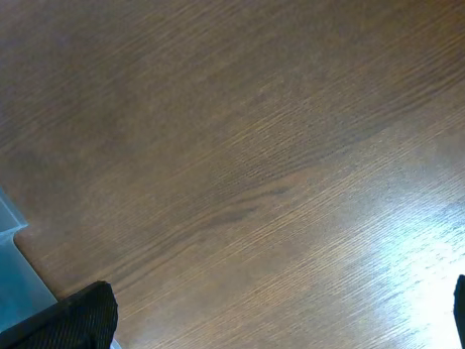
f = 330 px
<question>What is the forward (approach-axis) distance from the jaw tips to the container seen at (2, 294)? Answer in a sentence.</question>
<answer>Along the gripper's pointing direction, the container lies ahead of the fingertips by 5.7 in.</answer>
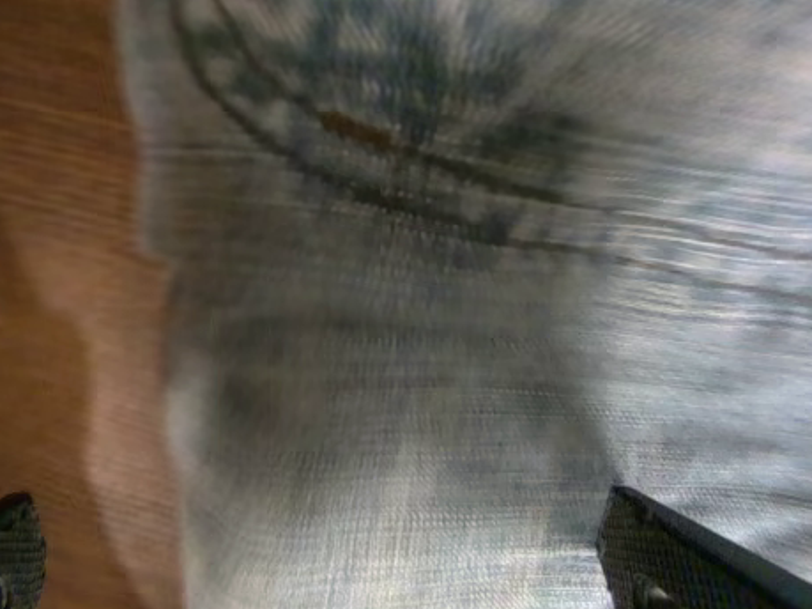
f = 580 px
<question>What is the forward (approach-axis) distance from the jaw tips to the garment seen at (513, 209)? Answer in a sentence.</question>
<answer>Along the gripper's pointing direction, the garment seen at (513, 209) lies ahead of the fingertips by 1.6 in.</answer>
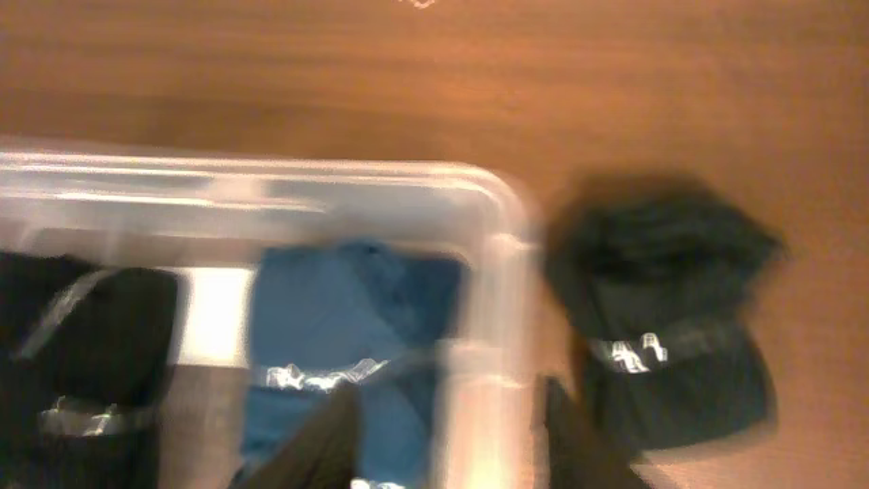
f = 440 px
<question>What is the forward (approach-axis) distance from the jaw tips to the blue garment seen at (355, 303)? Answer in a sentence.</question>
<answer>Along the gripper's pointing direction, the blue garment seen at (355, 303) lies ahead of the fingertips by 5.0 in.</answer>
